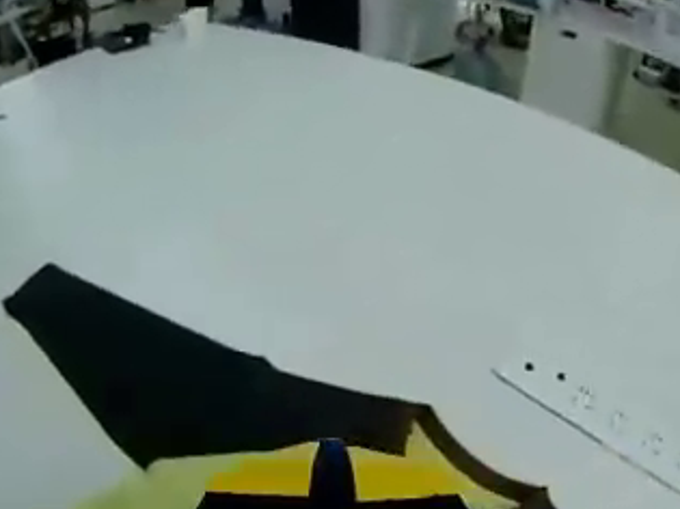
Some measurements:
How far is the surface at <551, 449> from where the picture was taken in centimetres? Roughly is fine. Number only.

32

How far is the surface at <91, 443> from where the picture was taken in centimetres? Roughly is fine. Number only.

33

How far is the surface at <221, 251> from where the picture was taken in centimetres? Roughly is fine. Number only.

52

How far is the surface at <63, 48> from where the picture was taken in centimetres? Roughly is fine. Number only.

410

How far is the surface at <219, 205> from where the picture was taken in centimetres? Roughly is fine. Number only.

58

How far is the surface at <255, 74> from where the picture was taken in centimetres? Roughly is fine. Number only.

97

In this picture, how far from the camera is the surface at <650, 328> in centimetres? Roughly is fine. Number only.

41

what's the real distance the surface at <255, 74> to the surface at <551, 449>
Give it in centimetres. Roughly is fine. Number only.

94

